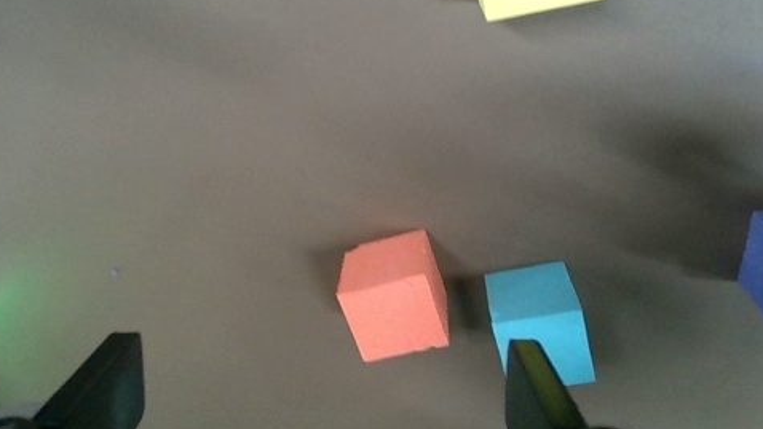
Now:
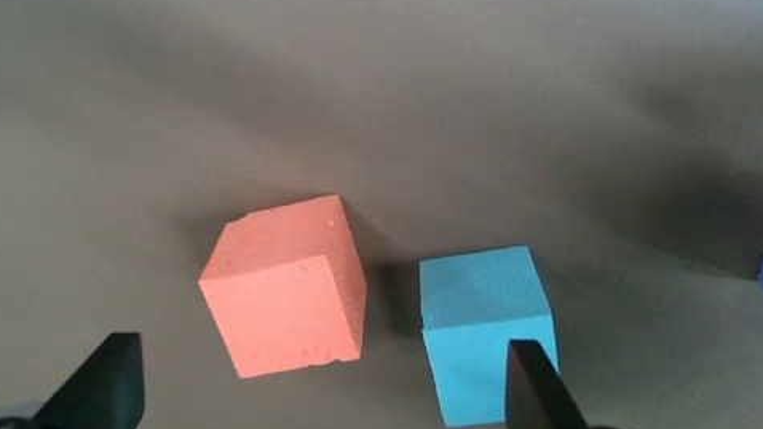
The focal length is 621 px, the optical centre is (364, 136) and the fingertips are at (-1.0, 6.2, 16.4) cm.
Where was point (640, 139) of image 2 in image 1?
[641, 182]
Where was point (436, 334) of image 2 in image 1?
[501, 326]
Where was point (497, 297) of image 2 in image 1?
[542, 298]
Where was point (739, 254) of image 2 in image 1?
[722, 262]
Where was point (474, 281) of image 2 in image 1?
[525, 287]
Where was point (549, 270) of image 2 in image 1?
[580, 277]
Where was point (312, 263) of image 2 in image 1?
[412, 280]
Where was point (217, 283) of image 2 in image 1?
[348, 295]
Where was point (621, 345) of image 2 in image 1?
[640, 329]
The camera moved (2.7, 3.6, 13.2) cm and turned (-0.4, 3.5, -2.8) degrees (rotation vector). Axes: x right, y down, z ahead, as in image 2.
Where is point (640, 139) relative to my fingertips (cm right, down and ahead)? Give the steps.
In image 1: (641, 182)
Lens distortion: small
Without the rotation = (641, 182) rotated by (0.4, -3.5, 2.8) degrees = (594, 189)
Disparity in y = 189 - 139 = 50 px
Pixels from centre = 189 - 136 = 53 px
Depth = (focal length · move down - pixels from centre · move ahead) / disparity = (621 · 3.6 - 53 · 13.2) / 50 = (2235.6 - 699.6) / 50 = 1536 / 50 = 30.7 cm
Right of the camera = (x - centre x) · depth / focal length = (640 - 364) · 30.7 / 621 = 13.6 cm
Down from the camera = (y - centre y) · depth / focal length = (139 - 136) · 30.7 / 621 = 0.1 cm
From the fingertips = (right, down, depth) - fingertips = (13.6, 0.1, 30.7) - (-1.0, 6.2, 16.4) = (14.6, -6.1, 14.3) cm
If I closed now, would that point be between the fingertips? no
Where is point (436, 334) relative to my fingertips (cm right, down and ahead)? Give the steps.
In image 1: (501, 326)
Lens distortion: small, but the point shifts too little to triangulate reliably
Depth ≈ 28.4 cm
Right of the camera = (x - centre x) · depth / focal length = (436 - 364) · 28.4 / 621 = 3.3 cm
Down from the camera = (y - centre y) · depth / focal length = (334 - 136) · 28.4 / 621 = 9.1 cm
From the fingertips = (right, down, depth) - fingertips = (3.3, 9.1, 28.4) - (-1.0, 6.2, 16.4) = (4.3, 2.9, 12.0) cm
If I closed now, would that point be between the fingertips? no
